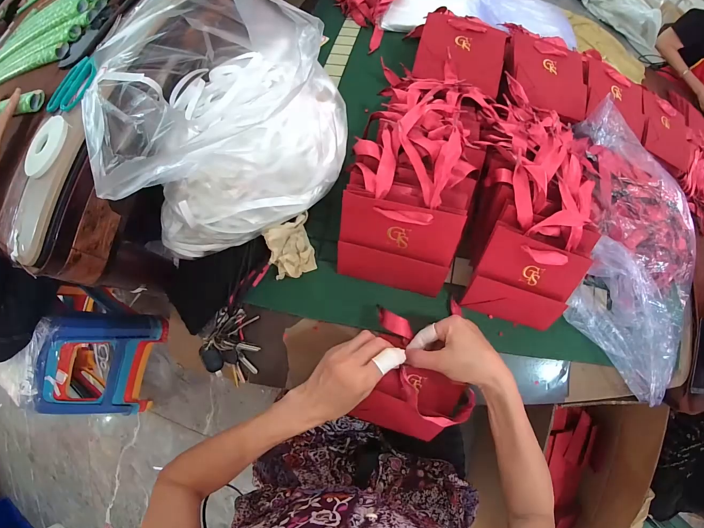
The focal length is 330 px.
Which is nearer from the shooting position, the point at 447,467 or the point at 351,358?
the point at 351,358

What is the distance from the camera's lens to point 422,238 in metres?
0.379

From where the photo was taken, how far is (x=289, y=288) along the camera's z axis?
458mm

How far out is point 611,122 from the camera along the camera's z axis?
367 millimetres

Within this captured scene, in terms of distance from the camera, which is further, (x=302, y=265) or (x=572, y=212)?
(x=302, y=265)

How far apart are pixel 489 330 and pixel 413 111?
1.027 feet

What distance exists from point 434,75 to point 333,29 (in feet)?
0.895

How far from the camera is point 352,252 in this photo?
1.355 feet

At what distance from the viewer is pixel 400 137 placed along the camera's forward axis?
36.3cm

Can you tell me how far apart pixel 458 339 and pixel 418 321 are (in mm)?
109

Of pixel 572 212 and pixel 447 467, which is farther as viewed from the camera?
pixel 447 467

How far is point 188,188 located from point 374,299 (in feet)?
0.914

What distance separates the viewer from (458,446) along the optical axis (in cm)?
48.7

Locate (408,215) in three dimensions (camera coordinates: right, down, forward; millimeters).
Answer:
(61, -53, 356)

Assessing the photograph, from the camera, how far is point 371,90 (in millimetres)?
529

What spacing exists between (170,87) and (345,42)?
374 mm

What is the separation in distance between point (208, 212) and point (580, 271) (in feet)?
1.510

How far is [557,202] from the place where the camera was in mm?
346

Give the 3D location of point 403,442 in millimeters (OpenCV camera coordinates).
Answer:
(83, 302, 494)

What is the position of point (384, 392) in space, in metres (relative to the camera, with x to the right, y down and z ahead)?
(0.040, 0.165, 0.401)

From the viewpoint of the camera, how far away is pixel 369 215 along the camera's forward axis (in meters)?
0.379
